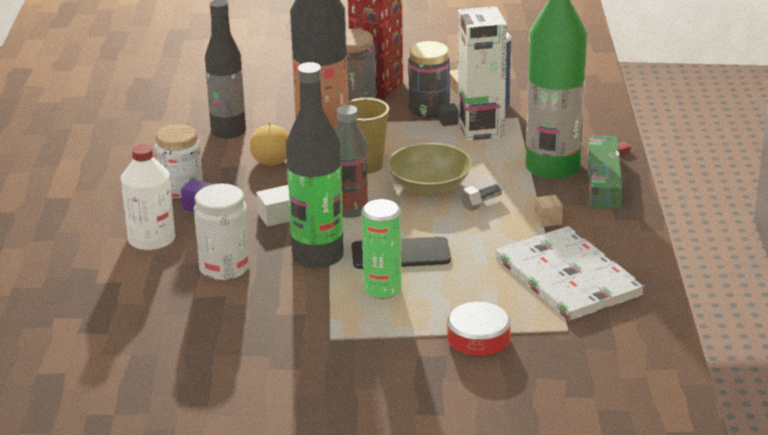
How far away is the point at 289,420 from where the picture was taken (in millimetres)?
1993

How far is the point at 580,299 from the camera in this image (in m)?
2.18

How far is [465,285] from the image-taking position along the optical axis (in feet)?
7.37

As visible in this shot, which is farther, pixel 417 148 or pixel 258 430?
pixel 417 148

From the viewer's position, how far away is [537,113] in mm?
2460

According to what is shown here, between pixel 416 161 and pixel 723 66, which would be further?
pixel 723 66

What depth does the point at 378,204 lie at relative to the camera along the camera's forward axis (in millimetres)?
2179

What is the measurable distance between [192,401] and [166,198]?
1.316ft

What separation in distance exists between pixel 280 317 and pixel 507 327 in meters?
0.32

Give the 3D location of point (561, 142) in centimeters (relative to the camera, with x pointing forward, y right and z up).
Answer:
(247.2, 27.6, 11.6)

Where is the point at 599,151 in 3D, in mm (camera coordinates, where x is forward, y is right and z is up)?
(2505, 340, 104)

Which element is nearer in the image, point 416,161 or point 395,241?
point 395,241

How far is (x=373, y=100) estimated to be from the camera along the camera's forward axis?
252.6 centimetres

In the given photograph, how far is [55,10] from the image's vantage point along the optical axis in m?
3.12

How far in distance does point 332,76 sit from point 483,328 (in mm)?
612

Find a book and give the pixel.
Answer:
(569, 273)

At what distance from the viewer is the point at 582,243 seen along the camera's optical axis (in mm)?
2309

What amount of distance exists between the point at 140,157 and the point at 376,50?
1.915 feet
